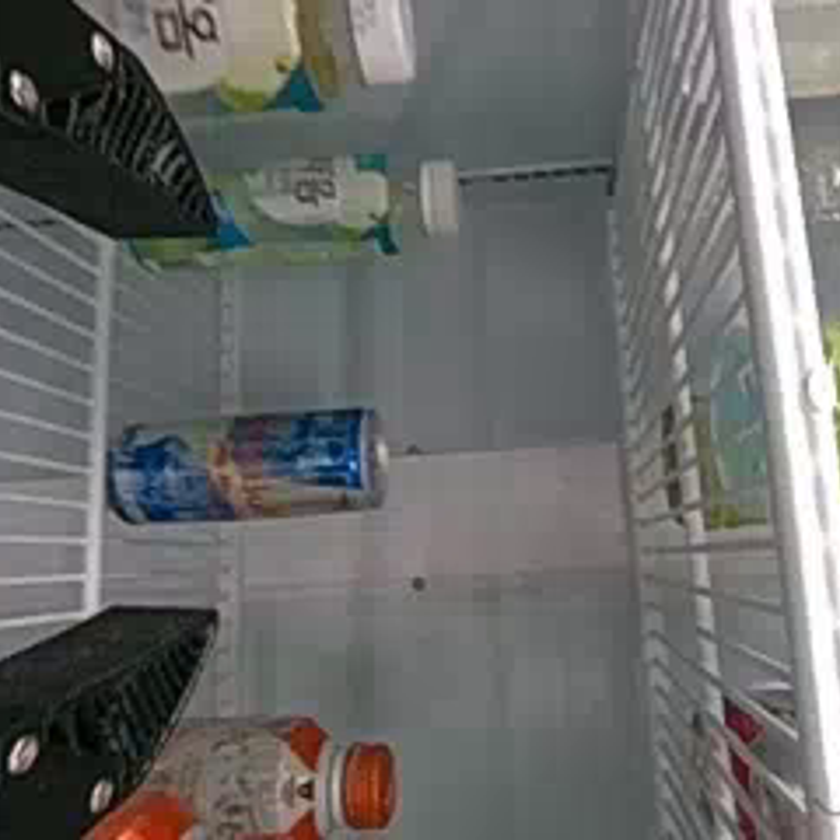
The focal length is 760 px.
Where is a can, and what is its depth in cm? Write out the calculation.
Position in the image: (257, 463)
Endpoints: (244, 419), (251, 517)
Span in pixels = √((251 − 244)² + (517 − 419)²) = 98 px
True span ≈ 4.8 cm
Distance = focal length × true span / span in pixels = 760 × 4.8 / 98 = 37.2 cm
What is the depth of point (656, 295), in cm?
36.6
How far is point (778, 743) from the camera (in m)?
0.226
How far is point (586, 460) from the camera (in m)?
0.511
